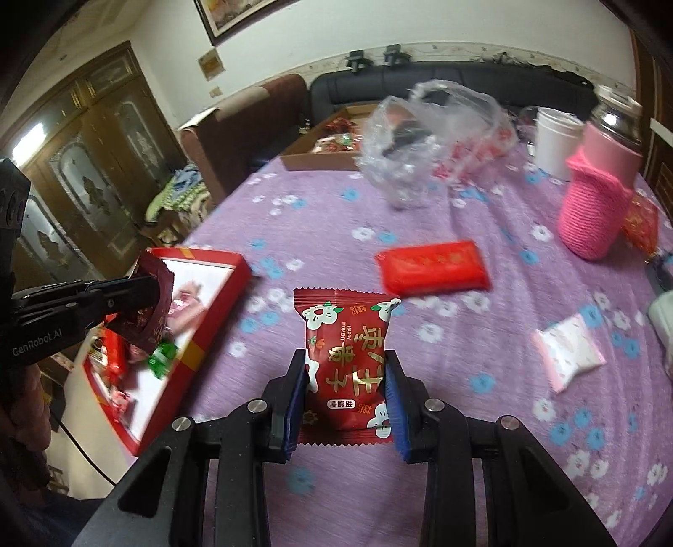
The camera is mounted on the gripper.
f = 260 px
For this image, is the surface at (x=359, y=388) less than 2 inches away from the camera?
nope

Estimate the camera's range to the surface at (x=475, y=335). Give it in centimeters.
about 19.5 centimeters

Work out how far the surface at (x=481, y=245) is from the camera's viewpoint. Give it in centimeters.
about 24.4 centimeters

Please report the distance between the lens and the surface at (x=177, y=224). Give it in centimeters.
about 168.5 centimeters

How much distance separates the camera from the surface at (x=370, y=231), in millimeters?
about 304 millimeters

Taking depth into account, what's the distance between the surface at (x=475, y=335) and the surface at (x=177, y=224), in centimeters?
about 212.3 centimeters

